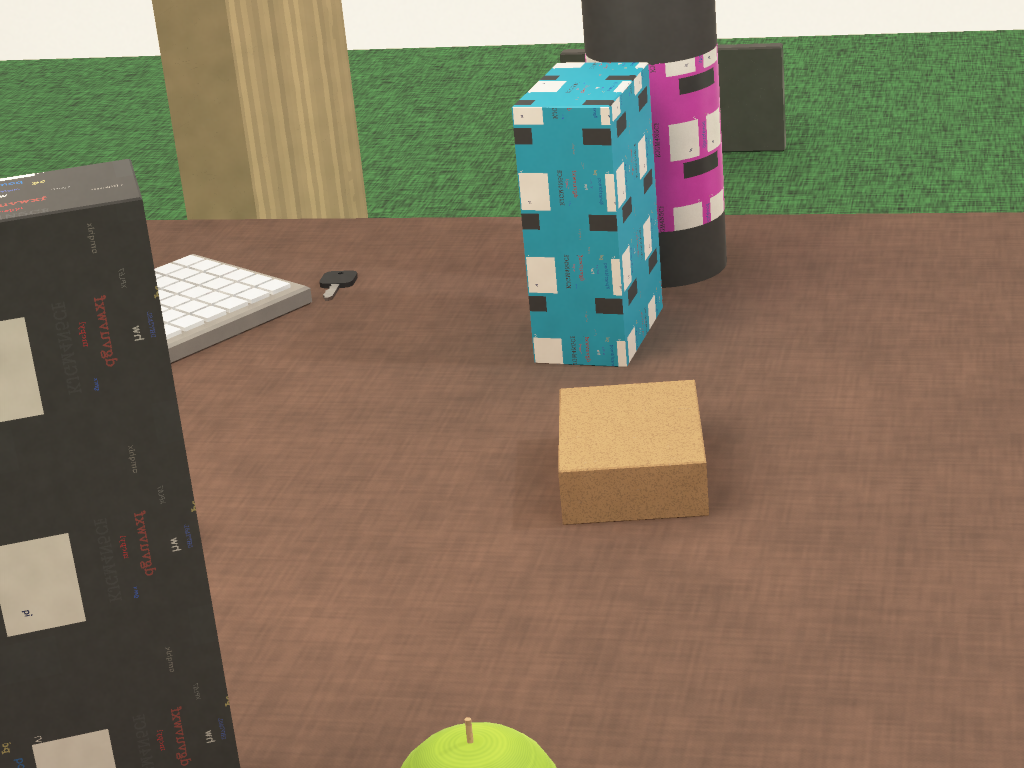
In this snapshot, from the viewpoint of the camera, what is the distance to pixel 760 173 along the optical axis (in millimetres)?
4363

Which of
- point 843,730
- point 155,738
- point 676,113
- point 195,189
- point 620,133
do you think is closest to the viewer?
point 155,738

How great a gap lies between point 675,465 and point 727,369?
0.637ft

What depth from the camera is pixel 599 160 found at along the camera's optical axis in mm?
1149

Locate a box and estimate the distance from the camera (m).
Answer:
(631,453), 1.019 m

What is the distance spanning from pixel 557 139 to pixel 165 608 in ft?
1.61

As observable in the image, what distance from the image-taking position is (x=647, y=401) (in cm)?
107.6

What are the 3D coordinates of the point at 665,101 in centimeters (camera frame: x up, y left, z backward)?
(18.4, -10.0, -126.6)

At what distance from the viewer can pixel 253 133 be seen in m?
3.27

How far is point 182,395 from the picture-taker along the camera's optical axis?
4.009 ft

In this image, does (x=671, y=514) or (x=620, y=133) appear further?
(x=620, y=133)

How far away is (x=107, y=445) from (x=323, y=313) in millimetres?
615

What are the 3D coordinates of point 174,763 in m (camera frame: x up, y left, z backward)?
(-0.152, 0.135, -0.777)

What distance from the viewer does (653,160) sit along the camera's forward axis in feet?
4.07

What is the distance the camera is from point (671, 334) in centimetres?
124.3

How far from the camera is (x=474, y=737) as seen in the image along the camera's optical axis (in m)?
0.74

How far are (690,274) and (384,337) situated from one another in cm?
21.3

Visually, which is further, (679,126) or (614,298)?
(679,126)
